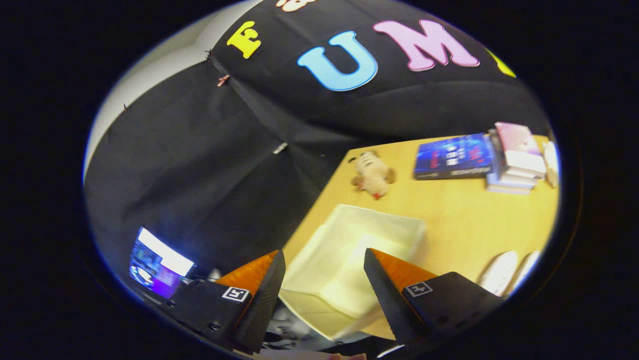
### Guess how far the dark blue book seen at (x=454, y=156) is from the lens. Roughly is fine.
38 cm

### Which is nearer to us in this shot, the small tan plush toy seen at (x=372, y=175) or point (x=299, y=167)?
the small tan plush toy seen at (x=372, y=175)

### What's the depth of point (x=295, y=144) in this frame? Roughly is fine.
102 cm

### So how far away from us is point (x=262, y=88) in this picture? Roughly is fine.
79 cm

### does point (x=217, y=104) sit further than 50 cm away from the lens
yes

### Is point (x=258, y=252) less than 210 cm from the camera?
yes

